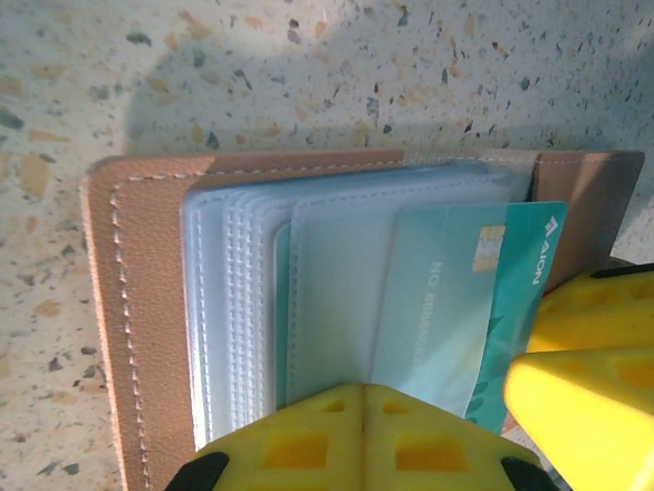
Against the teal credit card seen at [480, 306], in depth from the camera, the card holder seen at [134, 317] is closer.
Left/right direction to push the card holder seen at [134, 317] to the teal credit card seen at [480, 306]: right.
